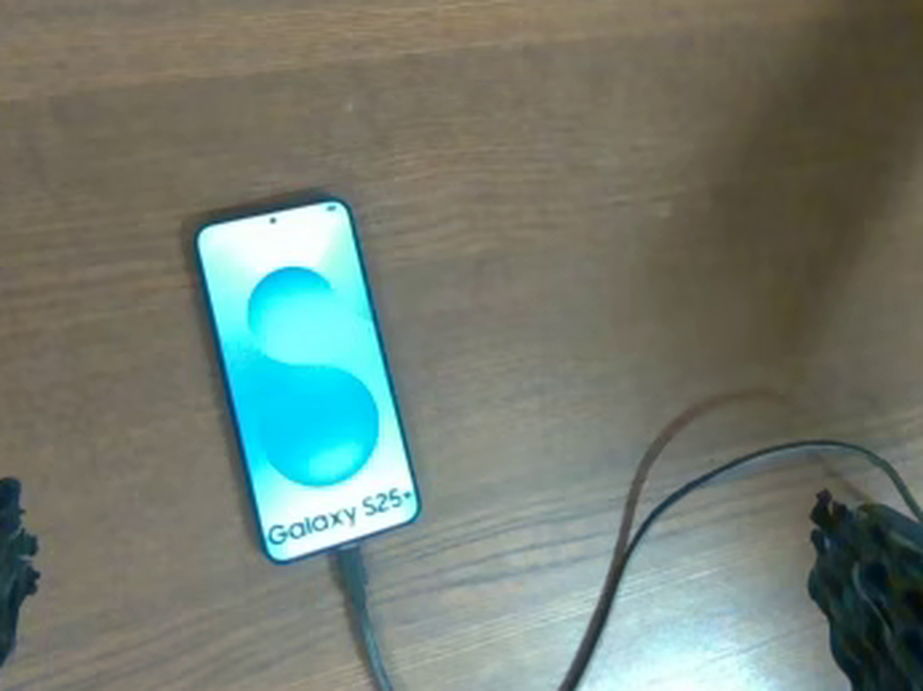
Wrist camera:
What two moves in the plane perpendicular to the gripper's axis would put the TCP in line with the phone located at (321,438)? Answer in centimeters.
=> 5.5 centimeters left, 18.9 centimeters down
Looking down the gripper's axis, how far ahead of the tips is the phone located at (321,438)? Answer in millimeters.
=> roughly 249 millimeters
